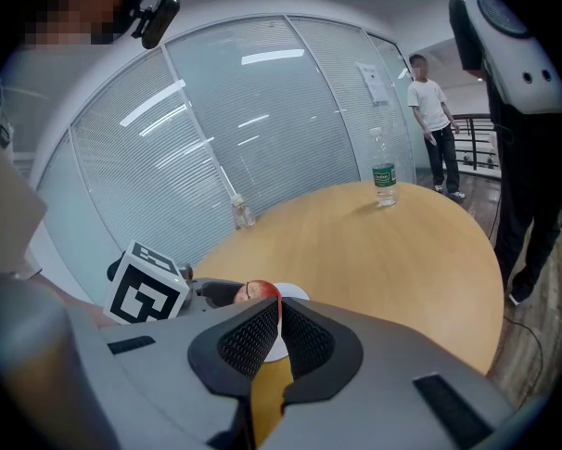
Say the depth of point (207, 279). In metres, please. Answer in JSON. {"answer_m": 0.193}
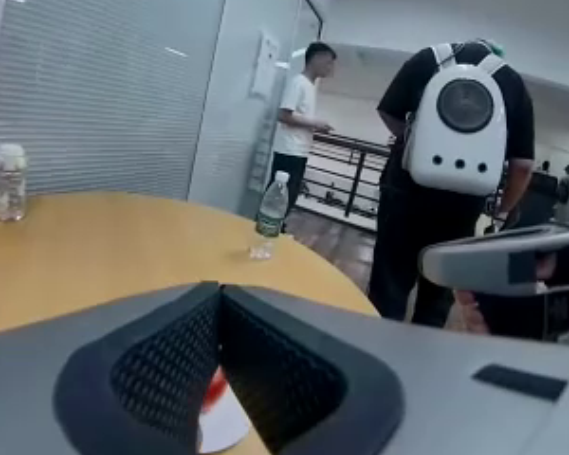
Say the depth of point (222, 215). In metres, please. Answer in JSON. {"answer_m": 0.962}
